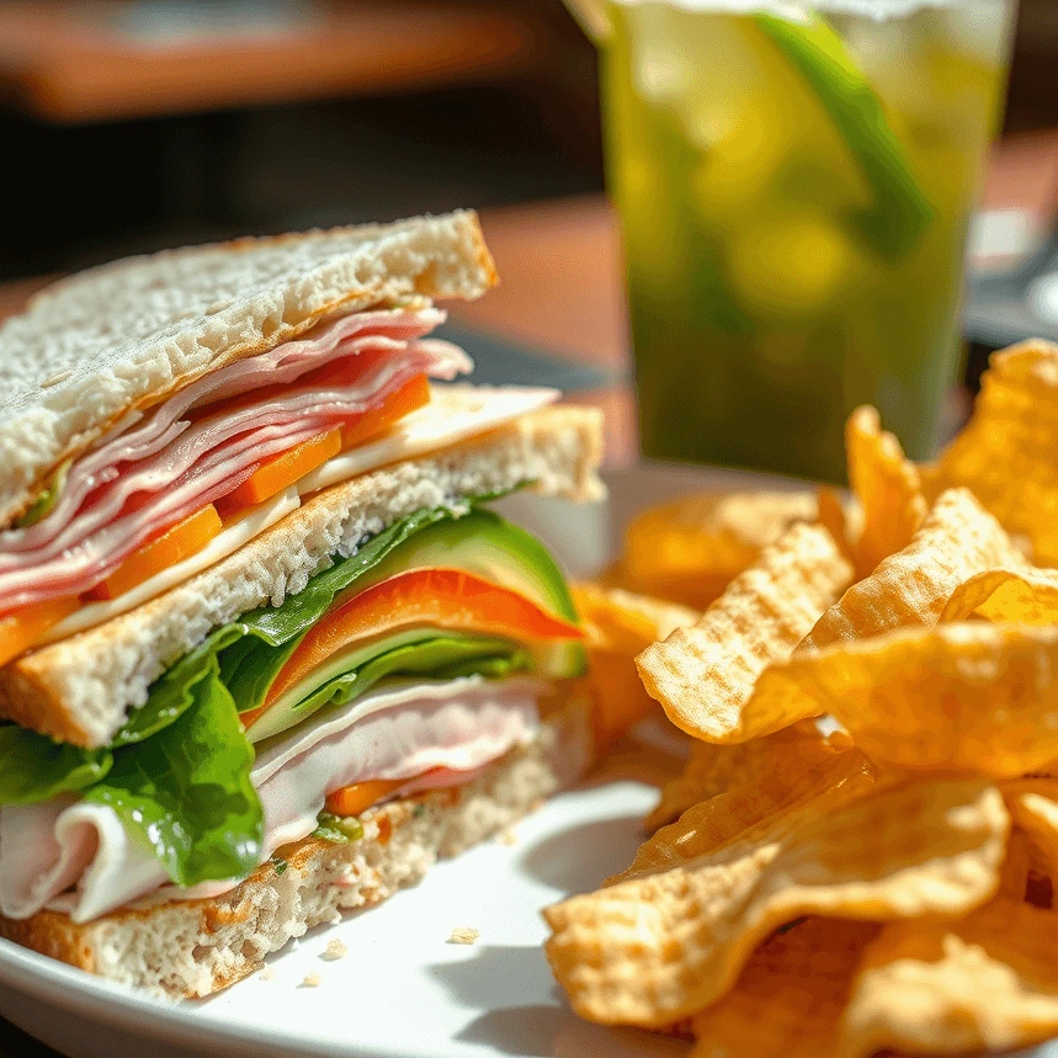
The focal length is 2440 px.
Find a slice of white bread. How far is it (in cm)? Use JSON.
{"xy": [280, 884], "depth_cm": 39.6}
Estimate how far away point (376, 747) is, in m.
0.42
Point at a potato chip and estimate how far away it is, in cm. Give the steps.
Position in the image: (767, 887)
Endpoints: (552, 966), (1003, 803)
Apparent size = sqrt((1003 - 552)**2 + (966 - 803)**2) = 480 px
Physical size ~ 6.6 cm
Distance = focal length * physical size / apparent size = 2440 * 6.6 / 480 = 33.5 cm
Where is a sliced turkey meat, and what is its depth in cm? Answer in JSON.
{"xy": [283, 783], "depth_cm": 40.6}
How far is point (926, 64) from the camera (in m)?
0.49
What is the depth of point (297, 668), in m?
0.40
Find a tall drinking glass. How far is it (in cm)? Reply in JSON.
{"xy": [806, 115], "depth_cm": 49.5}
